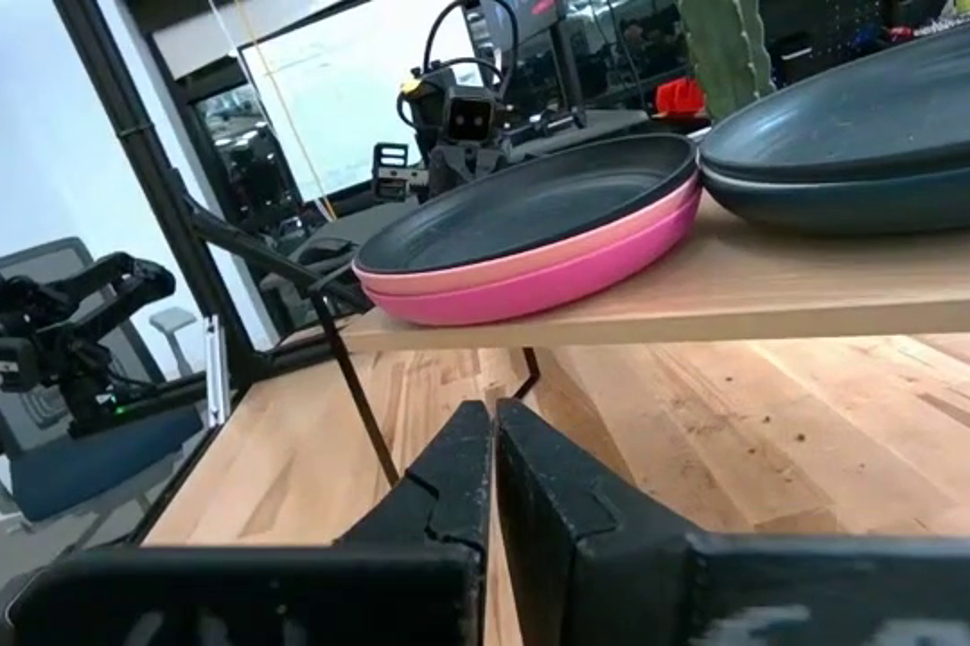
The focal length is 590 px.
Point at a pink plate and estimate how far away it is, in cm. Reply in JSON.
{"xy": [525, 295], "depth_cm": 27.0}
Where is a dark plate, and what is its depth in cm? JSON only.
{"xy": [534, 205], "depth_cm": 39.3}
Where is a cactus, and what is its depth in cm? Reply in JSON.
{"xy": [724, 34], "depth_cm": 55.7}
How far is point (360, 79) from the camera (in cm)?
341.8
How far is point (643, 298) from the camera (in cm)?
25.5
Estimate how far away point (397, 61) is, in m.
3.37
